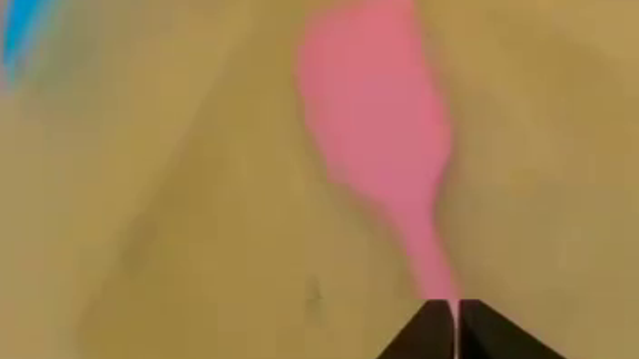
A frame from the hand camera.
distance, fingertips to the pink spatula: 92 mm
